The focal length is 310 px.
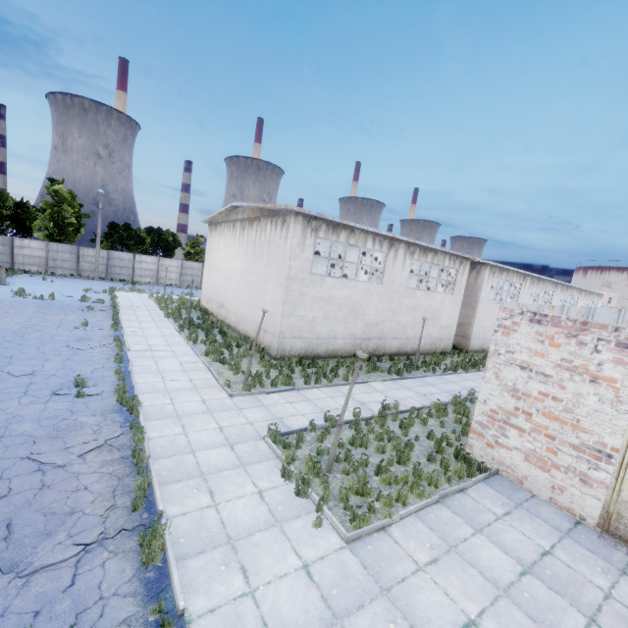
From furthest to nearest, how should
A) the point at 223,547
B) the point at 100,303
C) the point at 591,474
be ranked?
the point at 100,303 > the point at 591,474 > the point at 223,547

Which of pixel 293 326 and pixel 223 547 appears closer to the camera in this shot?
pixel 223 547

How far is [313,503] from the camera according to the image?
280 inches

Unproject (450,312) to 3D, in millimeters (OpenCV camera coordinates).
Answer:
(10973, -118, 25172)

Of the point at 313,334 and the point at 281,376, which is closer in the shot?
the point at 281,376

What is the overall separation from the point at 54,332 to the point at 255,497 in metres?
15.6

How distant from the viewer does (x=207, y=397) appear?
11.5 m

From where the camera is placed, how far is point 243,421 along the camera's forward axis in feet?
33.6

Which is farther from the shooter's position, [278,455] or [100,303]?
[100,303]

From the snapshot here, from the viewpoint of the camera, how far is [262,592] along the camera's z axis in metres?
5.03

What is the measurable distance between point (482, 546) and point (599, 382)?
4858 millimetres

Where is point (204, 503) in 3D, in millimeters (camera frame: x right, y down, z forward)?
(-2310, 4008, 6629)

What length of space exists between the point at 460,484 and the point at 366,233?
13946 millimetres

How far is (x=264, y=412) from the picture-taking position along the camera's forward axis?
1107cm

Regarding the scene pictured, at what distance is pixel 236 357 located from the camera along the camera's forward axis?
1530 centimetres

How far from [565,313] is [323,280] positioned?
11.5m

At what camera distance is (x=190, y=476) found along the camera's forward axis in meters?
7.38

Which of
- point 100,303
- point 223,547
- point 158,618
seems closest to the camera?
point 158,618

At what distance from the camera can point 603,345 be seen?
7.70 meters

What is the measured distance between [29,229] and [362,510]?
51284 millimetres

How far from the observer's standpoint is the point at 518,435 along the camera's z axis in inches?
360

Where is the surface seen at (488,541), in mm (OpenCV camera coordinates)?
(3774, 4923, 6805)

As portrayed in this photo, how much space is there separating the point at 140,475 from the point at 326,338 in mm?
12662
